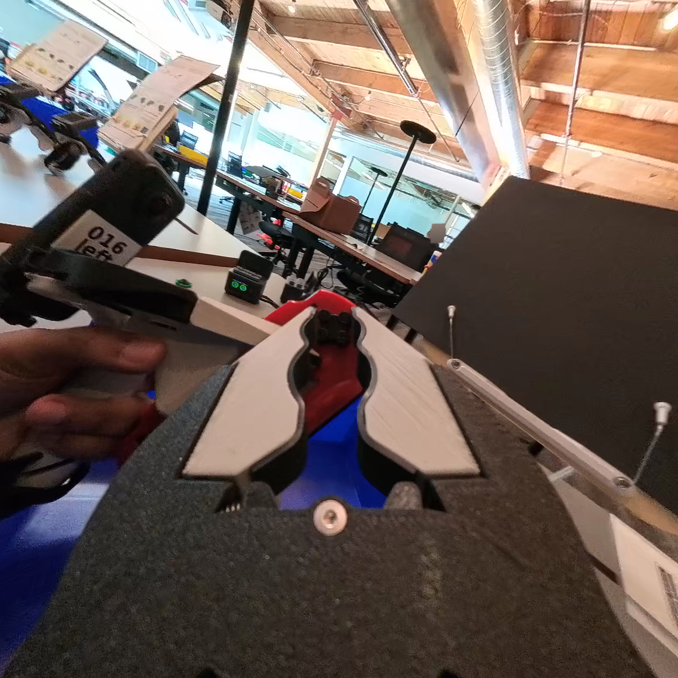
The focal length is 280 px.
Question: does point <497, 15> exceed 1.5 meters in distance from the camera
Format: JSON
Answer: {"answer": true}

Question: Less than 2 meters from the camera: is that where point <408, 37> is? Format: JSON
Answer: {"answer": false}

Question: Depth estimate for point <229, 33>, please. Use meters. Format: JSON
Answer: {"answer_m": 4.582}

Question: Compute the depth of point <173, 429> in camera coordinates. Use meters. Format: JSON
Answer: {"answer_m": 0.073}

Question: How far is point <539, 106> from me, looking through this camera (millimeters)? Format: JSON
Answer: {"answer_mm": 4300}

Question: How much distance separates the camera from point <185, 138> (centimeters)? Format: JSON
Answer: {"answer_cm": 451.4}

